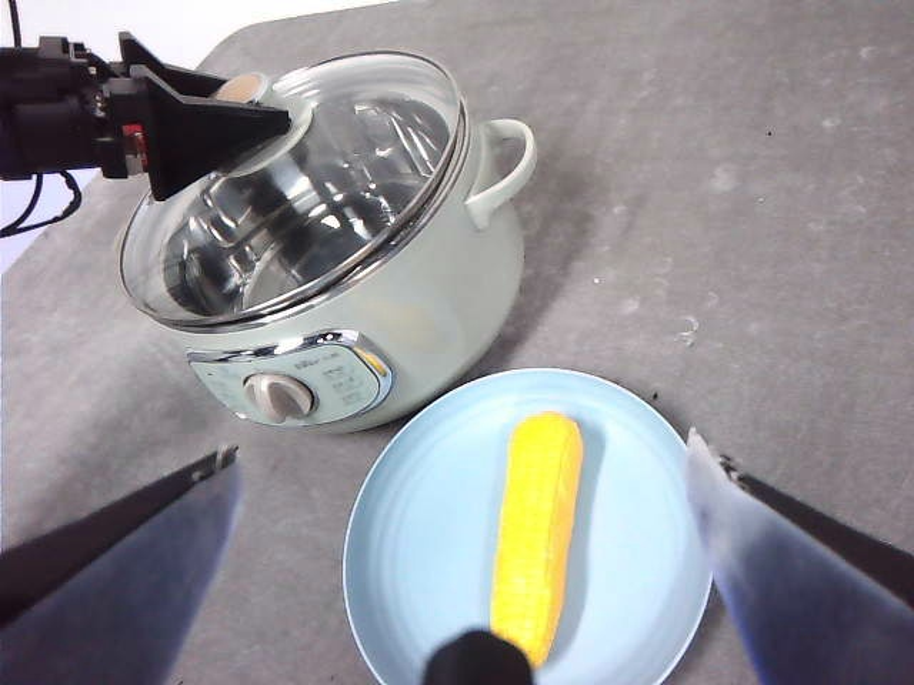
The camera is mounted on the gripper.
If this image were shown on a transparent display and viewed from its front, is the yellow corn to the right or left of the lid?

right

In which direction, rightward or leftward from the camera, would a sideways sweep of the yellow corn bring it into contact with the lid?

leftward

